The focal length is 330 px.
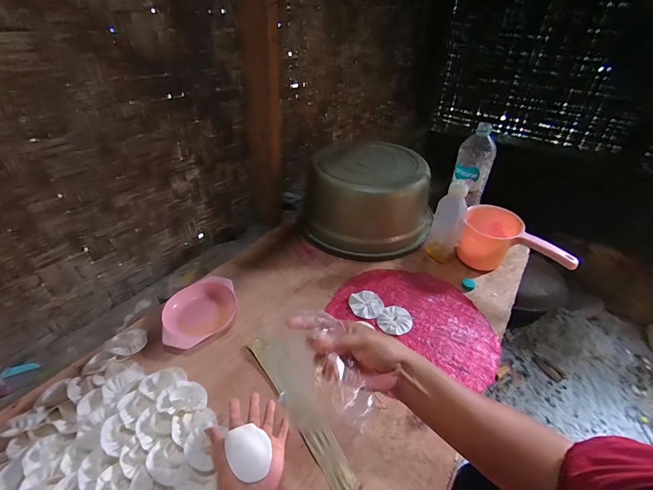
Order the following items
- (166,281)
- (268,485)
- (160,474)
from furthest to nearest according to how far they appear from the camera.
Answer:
(166,281)
(160,474)
(268,485)

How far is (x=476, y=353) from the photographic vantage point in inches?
25.67

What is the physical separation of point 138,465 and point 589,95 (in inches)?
81.03

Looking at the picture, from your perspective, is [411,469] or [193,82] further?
[193,82]

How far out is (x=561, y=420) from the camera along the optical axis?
151.1 centimetres

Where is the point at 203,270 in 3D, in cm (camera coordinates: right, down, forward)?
(-35.0, 7.2, 93.0)

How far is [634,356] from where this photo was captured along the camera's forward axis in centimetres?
171.0

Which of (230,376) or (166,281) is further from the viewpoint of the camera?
(166,281)

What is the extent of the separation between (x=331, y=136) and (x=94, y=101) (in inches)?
32.57

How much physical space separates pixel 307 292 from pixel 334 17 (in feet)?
3.003

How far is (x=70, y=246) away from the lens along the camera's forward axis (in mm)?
716

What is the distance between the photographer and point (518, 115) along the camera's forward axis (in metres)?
1.712

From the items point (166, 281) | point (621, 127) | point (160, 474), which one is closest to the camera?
point (160, 474)

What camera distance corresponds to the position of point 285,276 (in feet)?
2.690

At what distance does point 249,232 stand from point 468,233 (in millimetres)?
712

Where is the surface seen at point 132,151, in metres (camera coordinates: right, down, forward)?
(-0.433, -0.209, 0.726)

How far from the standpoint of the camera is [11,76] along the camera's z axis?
20.61 inches

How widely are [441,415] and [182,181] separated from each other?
0.803 m

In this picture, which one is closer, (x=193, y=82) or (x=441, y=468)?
(x=441, y=468)

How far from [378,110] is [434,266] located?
0.970 meters

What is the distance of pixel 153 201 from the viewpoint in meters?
0.825

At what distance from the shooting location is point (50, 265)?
27.35 inches

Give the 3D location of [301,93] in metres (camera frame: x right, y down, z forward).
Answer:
(-0.080, -0.492, 1.058)
